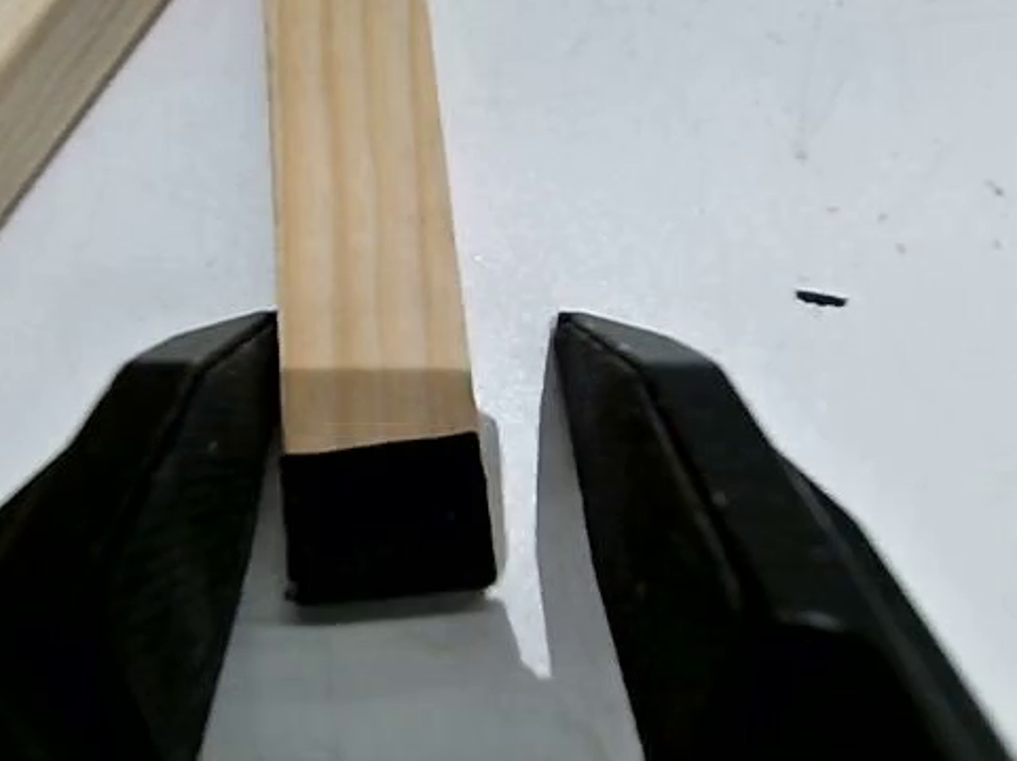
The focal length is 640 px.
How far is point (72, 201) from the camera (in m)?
0.106
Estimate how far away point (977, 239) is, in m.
0.101
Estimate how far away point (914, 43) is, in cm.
11.1
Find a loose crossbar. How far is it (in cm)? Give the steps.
Location: (356, 125)
Opposite edges: (273, 177), (447, 168)
Span in the image = sqrt((447 - 273)**2 + (177 - 168)**2) = 174 px
Real span ~ 2.6 cm
Distance = focal length * real span / span in the image = 640 * 2.6 / 174 = 9.6 cm
